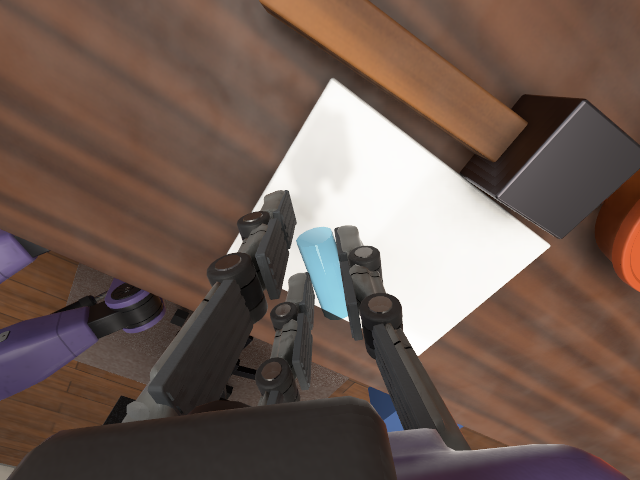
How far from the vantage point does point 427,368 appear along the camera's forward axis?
32.6 cm

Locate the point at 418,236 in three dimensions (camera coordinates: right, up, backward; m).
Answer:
(0.079, 0.003, -0.232)

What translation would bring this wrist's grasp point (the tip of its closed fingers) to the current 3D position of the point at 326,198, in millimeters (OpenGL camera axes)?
(5, 43, -61)

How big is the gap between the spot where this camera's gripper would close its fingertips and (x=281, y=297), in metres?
0.13

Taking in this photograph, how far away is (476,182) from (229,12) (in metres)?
0.18

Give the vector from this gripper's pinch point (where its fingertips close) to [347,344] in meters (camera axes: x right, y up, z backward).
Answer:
(0.029, -0.098, -0.152)

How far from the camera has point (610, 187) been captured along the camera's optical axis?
0.555 ft

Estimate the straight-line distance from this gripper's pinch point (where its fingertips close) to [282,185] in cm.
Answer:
8.1

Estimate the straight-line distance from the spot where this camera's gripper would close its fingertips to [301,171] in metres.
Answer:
0.08

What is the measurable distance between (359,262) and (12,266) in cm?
65.1

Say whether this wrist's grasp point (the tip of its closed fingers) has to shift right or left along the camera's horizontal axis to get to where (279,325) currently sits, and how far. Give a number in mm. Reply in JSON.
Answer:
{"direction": "left", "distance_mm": 21}

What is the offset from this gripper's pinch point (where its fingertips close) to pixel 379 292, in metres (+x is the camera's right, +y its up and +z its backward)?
(0.024, -0.009, 0.037)

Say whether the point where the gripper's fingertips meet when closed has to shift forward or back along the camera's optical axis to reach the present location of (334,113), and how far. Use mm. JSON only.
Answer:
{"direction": "forward", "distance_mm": 33}

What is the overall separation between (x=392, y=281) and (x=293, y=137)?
0.14m

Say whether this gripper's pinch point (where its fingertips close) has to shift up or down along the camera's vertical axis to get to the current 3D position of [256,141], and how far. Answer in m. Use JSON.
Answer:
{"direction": "up", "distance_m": 0.082}

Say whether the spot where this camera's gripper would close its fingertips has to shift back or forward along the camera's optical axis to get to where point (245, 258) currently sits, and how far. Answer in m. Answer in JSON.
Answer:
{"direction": "back", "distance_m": 0.059}

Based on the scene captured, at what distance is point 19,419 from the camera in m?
1.63

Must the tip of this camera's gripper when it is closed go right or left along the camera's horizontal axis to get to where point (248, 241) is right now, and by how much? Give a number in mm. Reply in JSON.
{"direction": "left", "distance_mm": 27}

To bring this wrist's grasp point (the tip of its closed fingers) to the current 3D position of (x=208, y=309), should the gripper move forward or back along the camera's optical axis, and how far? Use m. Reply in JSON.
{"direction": "back", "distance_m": 0.077}

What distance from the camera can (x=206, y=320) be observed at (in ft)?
0.24
